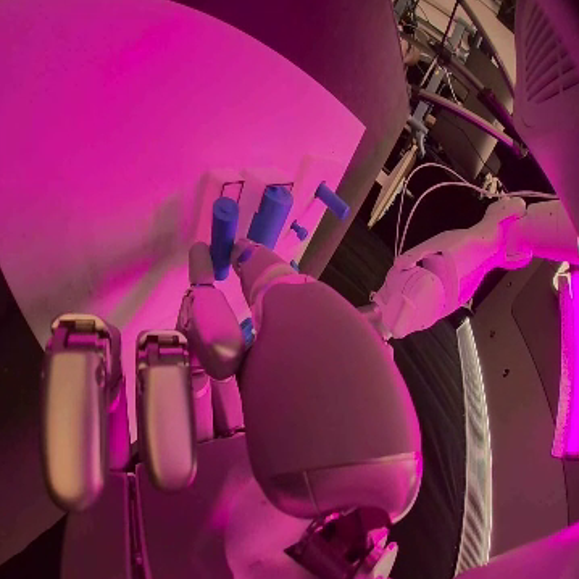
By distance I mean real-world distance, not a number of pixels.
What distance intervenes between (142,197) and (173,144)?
0.085 ft

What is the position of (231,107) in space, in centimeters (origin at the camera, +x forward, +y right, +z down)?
(10.1, -2.8, -8.1)

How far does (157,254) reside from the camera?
0.374ft

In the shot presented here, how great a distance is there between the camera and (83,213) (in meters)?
0.062

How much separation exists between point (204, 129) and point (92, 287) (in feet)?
0.295

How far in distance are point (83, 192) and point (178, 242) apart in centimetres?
6.9

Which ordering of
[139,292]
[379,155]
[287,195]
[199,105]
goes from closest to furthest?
[199,105], [139,292], [287,195], [379,155]

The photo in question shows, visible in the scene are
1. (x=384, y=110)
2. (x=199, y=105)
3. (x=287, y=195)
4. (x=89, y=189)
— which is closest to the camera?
(x=89, y=189)

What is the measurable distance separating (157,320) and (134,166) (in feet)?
0.354

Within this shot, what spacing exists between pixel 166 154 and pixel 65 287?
73 millimetres

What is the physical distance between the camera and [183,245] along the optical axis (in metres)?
0.131

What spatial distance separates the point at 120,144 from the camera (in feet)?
0.206

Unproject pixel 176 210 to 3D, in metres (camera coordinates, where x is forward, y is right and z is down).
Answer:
(0.110, -0.063, -0.038)

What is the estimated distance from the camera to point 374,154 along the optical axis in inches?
17.97

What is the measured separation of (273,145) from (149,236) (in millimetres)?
103

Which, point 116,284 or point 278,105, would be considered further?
point 278,105

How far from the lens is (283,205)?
0.496 feet

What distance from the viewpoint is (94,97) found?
44mm

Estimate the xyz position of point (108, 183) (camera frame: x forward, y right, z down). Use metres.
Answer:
(0.067, -0.074, -0.039)

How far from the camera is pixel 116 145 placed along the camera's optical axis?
62mm

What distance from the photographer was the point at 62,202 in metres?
0.051

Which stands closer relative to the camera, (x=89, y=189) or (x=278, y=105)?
(x=89, y=189)
